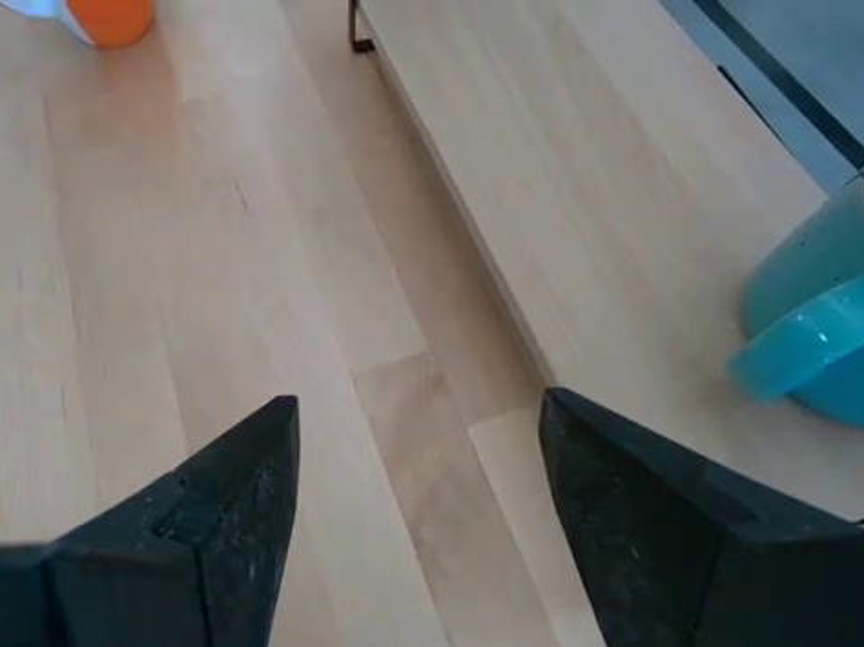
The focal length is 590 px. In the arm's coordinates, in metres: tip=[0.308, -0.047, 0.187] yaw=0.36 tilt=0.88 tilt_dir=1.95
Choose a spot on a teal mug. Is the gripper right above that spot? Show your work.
Teal mug: at (853, 312)
Going straight down, the gripper lands at: (390, 578)
Offset right in the picture ~ 0.165 m
Offset up in the picture ~ 0.073 m
Picture right, in the arm's axes = (cos(yaw), sin(yaw)) = (cos(0.36), sin(0.36)) = (0.936, 0.352)
Picture up, in the arm's axes = (-sin(yaw), cos(yaw)) = (-0.352, 0.936)
Move = offset right * picture right + offset up * picture up = 0.165 * (0.936, 0.352) + 0.073 * (-0.352, 0.936) = (0.129, 0.126) m
New position = tip + move = (0.308, -0.047) + (0.129, 0.126) = (0.437, 0.079) m
Distance to move = sqrt(0.129**2 + 0.126**2) = 0.180 m
Lined up (within 0.02 m)? 0.180 >= 0.02, so no
